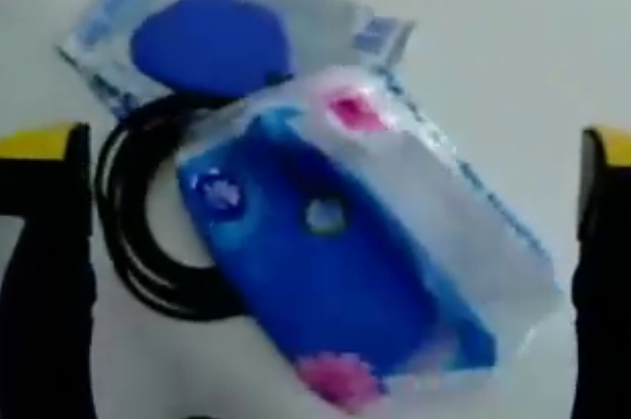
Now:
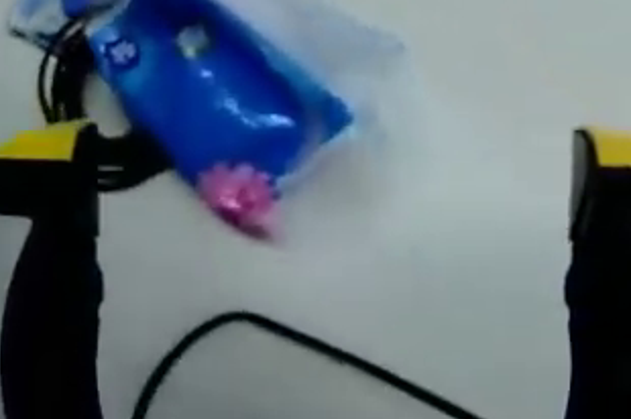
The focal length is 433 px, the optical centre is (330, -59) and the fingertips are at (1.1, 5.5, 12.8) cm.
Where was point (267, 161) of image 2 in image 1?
[380, 358]
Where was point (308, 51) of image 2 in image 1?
[468, 274]
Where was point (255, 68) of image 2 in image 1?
[396, 270]
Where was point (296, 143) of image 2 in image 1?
[416, 345]
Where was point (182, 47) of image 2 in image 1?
[308, 221]
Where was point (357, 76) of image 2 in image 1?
[516, 312]
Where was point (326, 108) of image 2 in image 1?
[467, 332]
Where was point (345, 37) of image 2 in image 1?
[515, 266]
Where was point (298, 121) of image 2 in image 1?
[427, 329]
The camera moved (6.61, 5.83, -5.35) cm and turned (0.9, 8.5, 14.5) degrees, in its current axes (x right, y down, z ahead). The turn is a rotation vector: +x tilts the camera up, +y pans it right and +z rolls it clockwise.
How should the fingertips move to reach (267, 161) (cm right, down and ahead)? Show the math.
Same point in image 1: (380, 358)
Lens distortion: too large to triangulate
Depth ≈ 15.8 cm
Right of the camera ≈ -2.5 cm
Down from the camera ≈ 8.9 cm
From the fingertips = (right, down, depth) - fingertips = (-2.5, 8.9, 15.8) - (1.1, 5.5, 12.8) = (-3.6, 3.4, 3.0) cm
If I closed now, would that point be between the fingertips? no
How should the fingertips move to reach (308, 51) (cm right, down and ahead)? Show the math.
Same point in image 1: (468, 274)
Lens distortion: too large to triangulate
Depth ≈ 17.0 cm
Right of the camera = (x - centre x) · depth / focal length = (308 - 330) · 17.0 / 433 = -0.9 cm
Down from the camera = (y - centre y) · depth / focal length = (51 - (-59)) · 17.0 / 433 = 4.3 cm
From the fingertips = (right, down, depth) - fingertips = (-0.9, 4.3, 17.0) - (1.1, 5.5, 12.8) = (-2.0, -1.2, 4.2) cm
If I closed now, would that point be between the fingertips? no
